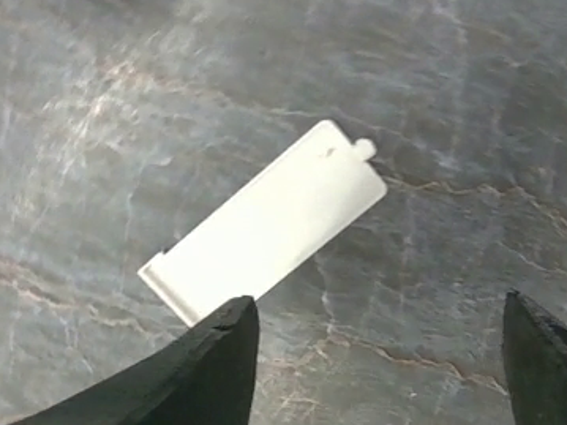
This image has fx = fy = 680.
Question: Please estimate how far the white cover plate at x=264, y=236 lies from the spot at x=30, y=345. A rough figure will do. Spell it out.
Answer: Seven centimetres

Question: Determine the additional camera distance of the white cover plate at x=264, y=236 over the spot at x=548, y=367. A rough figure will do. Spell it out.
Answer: Seven centimetres

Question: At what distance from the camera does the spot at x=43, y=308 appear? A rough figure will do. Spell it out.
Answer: Nineteen centimetres

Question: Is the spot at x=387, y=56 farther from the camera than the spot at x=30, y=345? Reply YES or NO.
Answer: NO

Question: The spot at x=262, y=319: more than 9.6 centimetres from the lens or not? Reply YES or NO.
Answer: YES

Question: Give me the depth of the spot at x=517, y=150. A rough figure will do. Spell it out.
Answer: Sixteen centimetres

